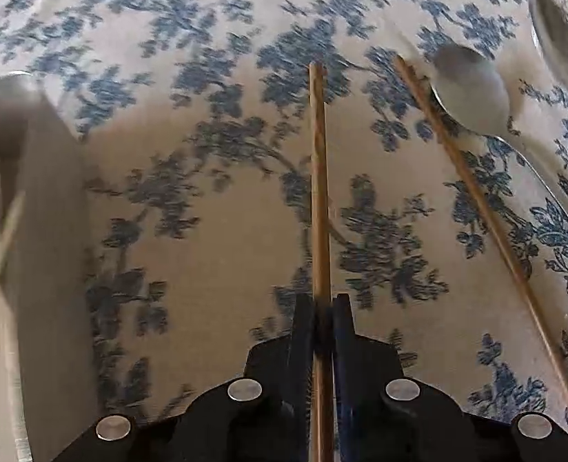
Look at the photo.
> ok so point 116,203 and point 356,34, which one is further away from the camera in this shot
Point 356,34
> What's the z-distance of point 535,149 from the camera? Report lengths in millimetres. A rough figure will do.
Approximately 179 mm
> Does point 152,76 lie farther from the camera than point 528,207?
Yes
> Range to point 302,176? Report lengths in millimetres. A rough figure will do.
Approximately 184 mm
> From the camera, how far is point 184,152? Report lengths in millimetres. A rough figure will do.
Approximately 195 mm
